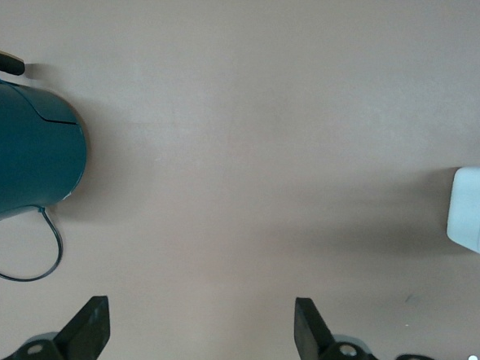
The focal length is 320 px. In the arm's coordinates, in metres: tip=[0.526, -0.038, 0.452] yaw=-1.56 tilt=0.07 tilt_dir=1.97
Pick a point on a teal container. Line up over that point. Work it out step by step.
Teal container: at (22, 152)
Where the gripper would land: (231, 204)
Error right in the picture ≈ -0.279 m
Error up in the picture ≈ 0.099 m
Picture right, in the arm's axes = (cos(yaw), sin(yaw)) = (cos(-1.56), sin(-1.56)) = (0.011, -1.000)
Picture up, in the arm's axes = (-sin(yaw), cos(yaw)) = (1.000, 0.011)
Move = error right × picture right + error up × picture up = -0.279 × (0.011, -1.000) + 0.099 × (1.000, 0.011) = (0.096, 0.280) m
Target = tip + move = (0.526, -0.038) + (0.096, 0.280) = (0.622, 0.242) m
Distance to move = √(0.096² + 0.280²) = 0.296 m
Lined up to begin with (within 0.02 m)? 0.296 ≥ 0.02, so no
